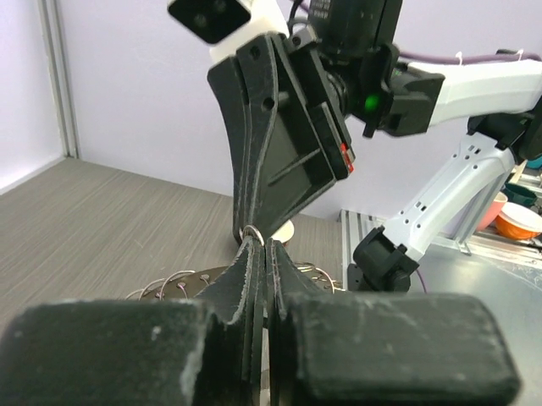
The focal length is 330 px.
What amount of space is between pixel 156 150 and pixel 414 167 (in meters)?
0.623

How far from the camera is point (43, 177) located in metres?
0.737

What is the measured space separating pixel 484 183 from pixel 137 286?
21.22 inches

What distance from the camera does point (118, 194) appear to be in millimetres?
733

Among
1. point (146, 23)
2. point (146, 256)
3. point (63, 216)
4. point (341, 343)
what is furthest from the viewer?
point (146, 23)

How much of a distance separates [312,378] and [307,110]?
0.192m

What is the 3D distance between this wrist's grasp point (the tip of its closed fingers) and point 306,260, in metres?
0.521

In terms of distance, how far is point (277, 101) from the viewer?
18.9 cm

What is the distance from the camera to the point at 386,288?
1.606 feet

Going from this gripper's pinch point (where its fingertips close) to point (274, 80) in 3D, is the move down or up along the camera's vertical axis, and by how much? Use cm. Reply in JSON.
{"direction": "up", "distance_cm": 8.9}

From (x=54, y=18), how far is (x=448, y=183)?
833 millimetres

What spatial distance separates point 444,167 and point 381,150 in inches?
10.92

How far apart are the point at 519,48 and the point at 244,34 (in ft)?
2.066

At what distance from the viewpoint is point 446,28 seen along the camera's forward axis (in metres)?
0.601

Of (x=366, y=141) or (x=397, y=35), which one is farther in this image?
(x=366, y=141)

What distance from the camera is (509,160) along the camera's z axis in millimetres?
437

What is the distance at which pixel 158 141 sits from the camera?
818mm

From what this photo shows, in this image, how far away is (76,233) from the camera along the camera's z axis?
0.606 metres

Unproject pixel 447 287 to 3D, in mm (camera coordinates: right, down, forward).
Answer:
(351, 165, 659)

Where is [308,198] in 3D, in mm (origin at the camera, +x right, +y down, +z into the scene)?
(22, -4, 200)

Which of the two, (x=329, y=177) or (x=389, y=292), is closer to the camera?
(x=329, y=177)

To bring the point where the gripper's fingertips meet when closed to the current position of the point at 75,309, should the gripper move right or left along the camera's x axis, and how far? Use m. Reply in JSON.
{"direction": "left", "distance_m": 0.016}

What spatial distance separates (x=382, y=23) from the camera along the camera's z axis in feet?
0.812

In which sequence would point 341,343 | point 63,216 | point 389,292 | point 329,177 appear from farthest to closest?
1. point 63,216
2. point 389,292
3. point 329,177
4. point 341,343

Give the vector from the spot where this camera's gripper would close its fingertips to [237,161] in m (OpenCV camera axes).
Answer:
(-0.016, -0.043, 0.044)

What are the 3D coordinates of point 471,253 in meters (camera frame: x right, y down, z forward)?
(0.468, 0.114, 0.773)

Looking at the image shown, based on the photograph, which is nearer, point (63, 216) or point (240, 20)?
point (240, 20)
